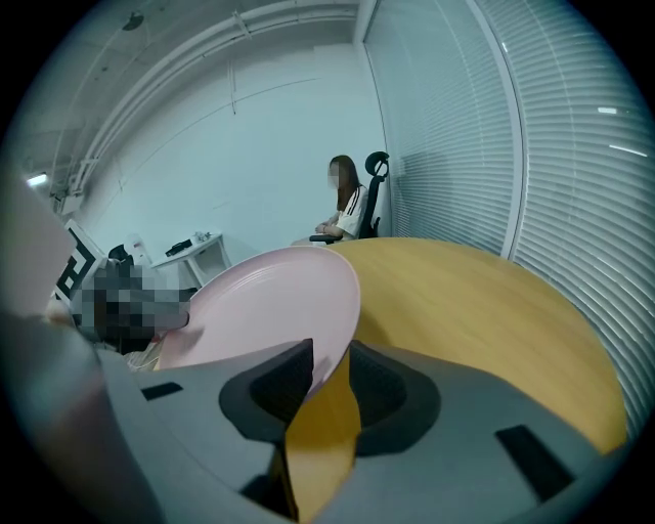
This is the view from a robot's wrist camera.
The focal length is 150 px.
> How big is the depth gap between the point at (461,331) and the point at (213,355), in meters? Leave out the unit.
0.071
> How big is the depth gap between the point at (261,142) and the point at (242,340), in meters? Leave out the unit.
1.159
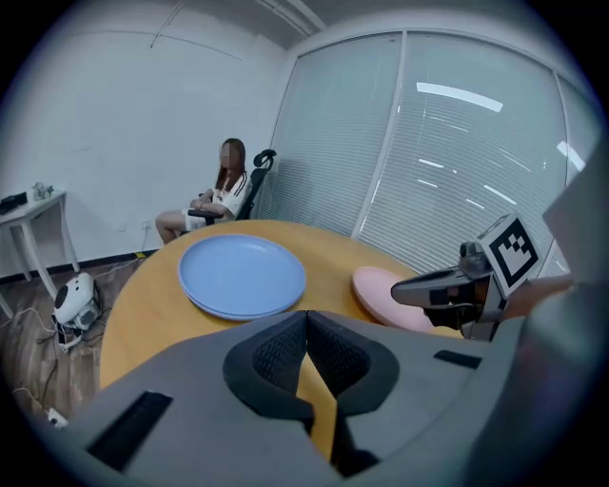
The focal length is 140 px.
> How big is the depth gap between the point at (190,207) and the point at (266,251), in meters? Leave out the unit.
0.565
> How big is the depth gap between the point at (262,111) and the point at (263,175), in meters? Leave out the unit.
0.150
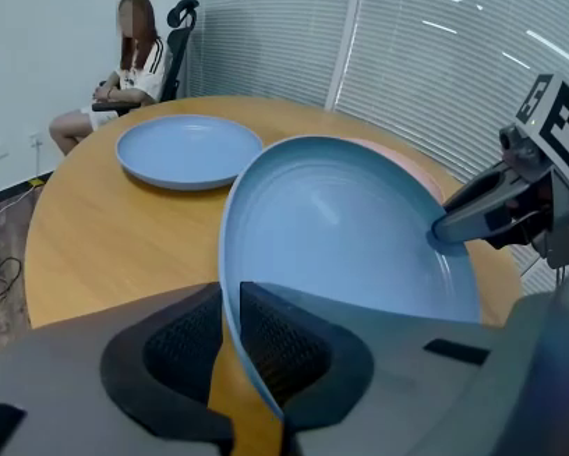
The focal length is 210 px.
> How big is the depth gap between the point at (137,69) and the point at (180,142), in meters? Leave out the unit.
0.351
